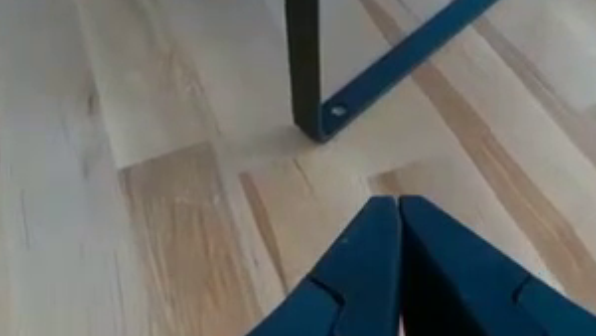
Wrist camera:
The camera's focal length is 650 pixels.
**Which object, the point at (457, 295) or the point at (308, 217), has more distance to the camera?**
The point at (308, 217)

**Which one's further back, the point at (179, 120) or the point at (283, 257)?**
The point at (179, 120)

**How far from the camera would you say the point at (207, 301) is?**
23.2 cm

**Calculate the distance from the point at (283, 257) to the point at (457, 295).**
17.3 cm

